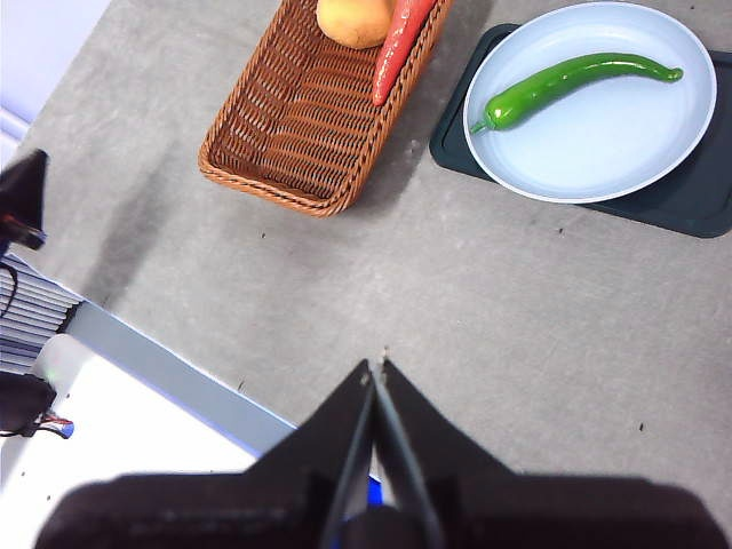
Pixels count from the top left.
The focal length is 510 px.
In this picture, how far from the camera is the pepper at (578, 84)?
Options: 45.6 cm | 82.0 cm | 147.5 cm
45.6 cm

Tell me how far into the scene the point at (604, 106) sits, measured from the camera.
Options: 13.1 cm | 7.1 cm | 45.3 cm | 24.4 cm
45.3 cm

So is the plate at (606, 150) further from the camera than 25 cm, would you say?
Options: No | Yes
Yes

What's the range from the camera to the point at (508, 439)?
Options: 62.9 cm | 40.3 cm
40.3 cm

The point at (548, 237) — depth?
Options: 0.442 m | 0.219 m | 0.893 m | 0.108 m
0.442 m

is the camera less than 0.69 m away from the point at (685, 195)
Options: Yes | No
Yes

